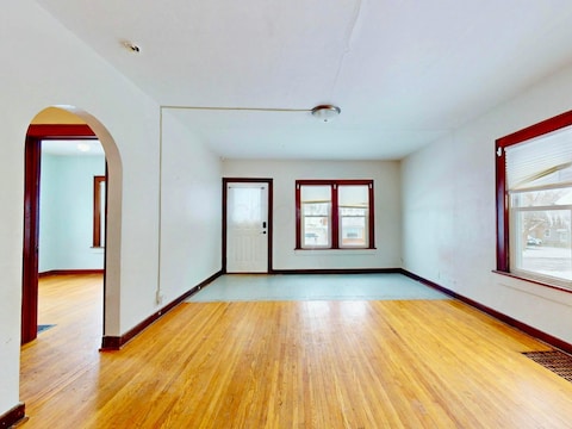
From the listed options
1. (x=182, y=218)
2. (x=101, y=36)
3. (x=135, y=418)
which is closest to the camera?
(x=135, y=418)

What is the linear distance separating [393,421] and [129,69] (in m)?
3.31

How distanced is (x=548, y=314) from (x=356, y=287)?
2.72m

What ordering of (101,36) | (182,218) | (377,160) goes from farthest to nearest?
1. (377,160)
2. (182,218)
3. (101,36)

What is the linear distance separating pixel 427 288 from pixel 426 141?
8.08 ft

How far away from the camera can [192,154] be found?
15.3 ft

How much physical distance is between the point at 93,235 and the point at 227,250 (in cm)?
286

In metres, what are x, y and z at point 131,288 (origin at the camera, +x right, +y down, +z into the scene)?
(-1.47, 0.72, 3.00)

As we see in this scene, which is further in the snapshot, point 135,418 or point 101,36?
point 101,36

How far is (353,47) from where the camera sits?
2.24m

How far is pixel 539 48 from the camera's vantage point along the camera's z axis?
2.15m

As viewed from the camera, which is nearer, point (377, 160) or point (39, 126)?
point (39, 126)

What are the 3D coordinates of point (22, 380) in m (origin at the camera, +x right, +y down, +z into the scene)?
(-1.87, 1.18, 2.27)

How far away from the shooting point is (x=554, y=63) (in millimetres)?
2357

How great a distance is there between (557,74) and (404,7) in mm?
1812

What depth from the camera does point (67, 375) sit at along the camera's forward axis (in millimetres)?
2335

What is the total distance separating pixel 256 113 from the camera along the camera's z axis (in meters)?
3.69

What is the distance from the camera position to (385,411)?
5.81 ft

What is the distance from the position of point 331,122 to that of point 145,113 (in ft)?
7.23

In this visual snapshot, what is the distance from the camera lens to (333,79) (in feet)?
9.07

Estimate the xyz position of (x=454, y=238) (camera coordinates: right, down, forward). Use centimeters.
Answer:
(249, 36, 427)

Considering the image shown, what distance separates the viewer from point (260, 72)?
105 inches

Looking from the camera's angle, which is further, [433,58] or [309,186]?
[309,186]
